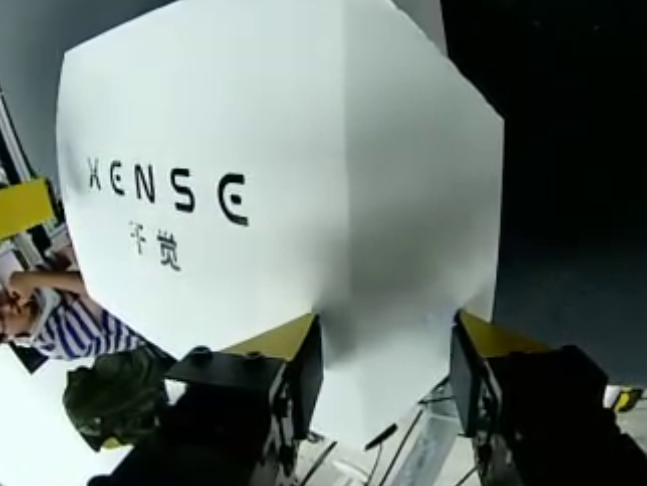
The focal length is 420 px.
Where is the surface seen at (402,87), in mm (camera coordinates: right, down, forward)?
(19, -38, 98)

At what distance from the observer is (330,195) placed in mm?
108

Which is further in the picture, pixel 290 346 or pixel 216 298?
pixel 216 298

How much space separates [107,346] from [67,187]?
4.582 feet

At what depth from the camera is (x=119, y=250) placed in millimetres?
201

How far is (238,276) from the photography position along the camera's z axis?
0.462 feet

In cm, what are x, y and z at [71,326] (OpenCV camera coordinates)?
(-89.3, 32.6, 128.7)

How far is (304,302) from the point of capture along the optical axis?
124mm

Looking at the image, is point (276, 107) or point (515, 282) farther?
point (515, 282)

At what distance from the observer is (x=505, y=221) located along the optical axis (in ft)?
0.456

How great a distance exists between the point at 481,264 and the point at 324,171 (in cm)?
5.0

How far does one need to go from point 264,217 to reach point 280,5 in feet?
0.195

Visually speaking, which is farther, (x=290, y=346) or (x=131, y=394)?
(x=131, y=394)

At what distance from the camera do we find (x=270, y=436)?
0.074 metres

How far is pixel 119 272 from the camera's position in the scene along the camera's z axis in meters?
0.212

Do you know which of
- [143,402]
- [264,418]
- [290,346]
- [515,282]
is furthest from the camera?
[143,402]

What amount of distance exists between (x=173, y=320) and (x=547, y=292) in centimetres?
16.0

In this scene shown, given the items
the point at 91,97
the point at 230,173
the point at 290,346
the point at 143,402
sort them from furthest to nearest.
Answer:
the point at 143,402
the point at 91,97
the point at 230,173
the point at 290,346

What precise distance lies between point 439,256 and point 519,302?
0.231ft

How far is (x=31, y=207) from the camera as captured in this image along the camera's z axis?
173 millimetres

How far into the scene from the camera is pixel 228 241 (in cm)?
13.9

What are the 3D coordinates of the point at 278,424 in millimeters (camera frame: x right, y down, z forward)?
(-10, 37, 81)

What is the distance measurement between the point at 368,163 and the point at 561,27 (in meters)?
0.066
